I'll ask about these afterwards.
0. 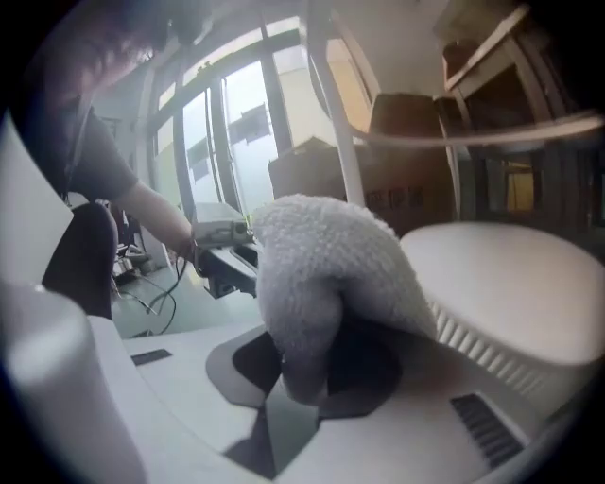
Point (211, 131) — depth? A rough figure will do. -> approximately 1.4 m
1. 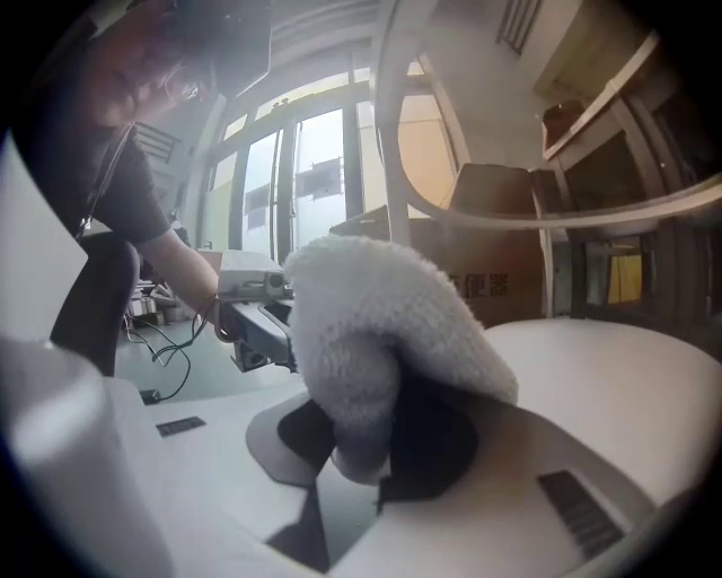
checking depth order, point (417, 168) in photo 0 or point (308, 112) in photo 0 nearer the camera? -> point (417, 168) in photo 0
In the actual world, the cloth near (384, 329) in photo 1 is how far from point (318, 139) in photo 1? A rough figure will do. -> approximately 2.2 m
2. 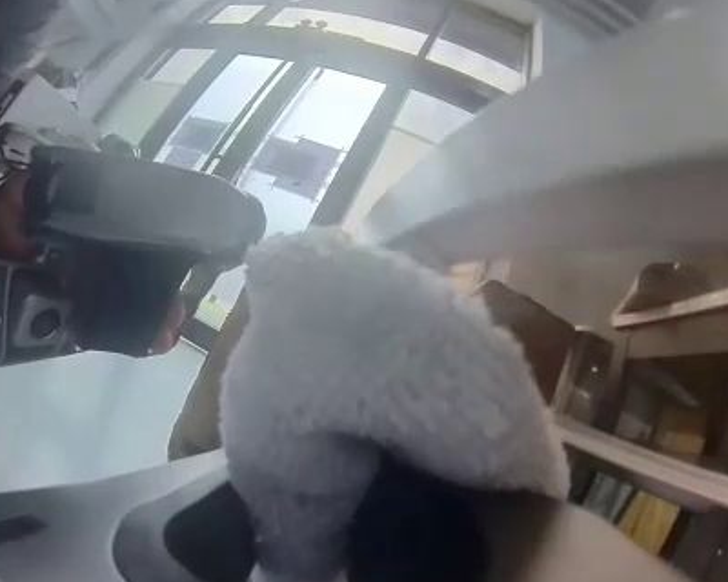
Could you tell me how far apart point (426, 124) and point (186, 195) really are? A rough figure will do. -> approximately 2.0 m
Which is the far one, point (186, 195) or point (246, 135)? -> point (246, 135)
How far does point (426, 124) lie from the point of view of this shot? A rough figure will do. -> approximately 1.7 m
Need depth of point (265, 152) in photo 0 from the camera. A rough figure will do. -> approximately 1.5 m
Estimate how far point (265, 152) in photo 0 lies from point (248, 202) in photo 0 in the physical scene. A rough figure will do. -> approximately 0.6 m
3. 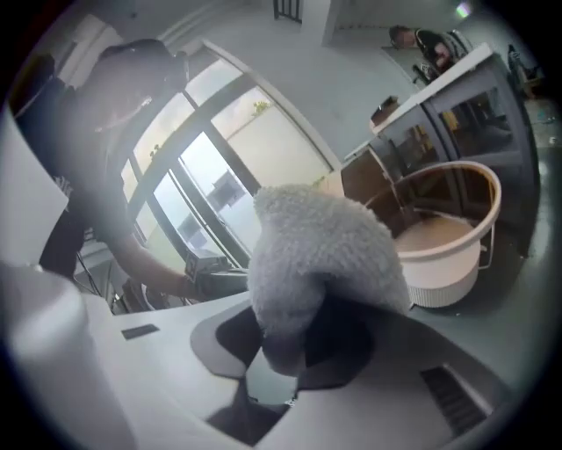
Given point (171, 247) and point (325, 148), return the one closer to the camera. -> point (325, 148)
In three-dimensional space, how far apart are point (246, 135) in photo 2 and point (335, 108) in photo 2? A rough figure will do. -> approximately 0.7 m
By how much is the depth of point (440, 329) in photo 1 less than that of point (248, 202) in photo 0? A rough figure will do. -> 1.6 m
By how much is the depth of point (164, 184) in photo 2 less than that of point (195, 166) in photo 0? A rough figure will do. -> 1.5 m
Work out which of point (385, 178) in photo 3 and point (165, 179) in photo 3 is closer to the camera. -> point (385, 178) in photo 3
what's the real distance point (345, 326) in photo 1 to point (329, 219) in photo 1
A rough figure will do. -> approximately 1.7 m
